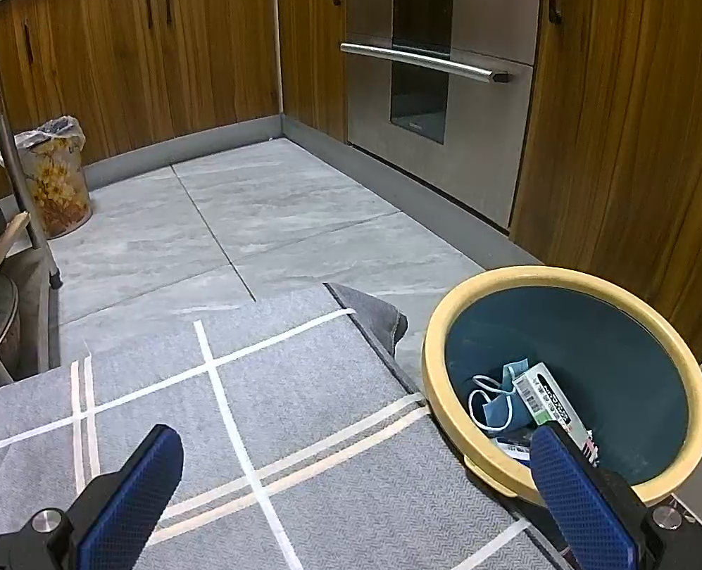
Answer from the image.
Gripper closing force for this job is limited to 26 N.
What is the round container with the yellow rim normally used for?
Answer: It is normally used for holding rubbish until it is thrown out.
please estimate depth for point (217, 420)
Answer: approx. 30.7 centimeters
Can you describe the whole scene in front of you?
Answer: A grey cloth with white and peach stripes lies in the foreground, next to an open bin with a yellow rim that holds a blue face mask and a small box. Behind them is a grey tiled floor with wooden cabinets and a built-in steel appliance. A second bin with a floral pattern and a plastic liner stands at the left.
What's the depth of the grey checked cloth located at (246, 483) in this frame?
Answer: approx. 26.6 centimeters
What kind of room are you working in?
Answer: It looks like a kitchen.
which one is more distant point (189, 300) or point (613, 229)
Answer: point (189, 300)
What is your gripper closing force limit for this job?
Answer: 26 N
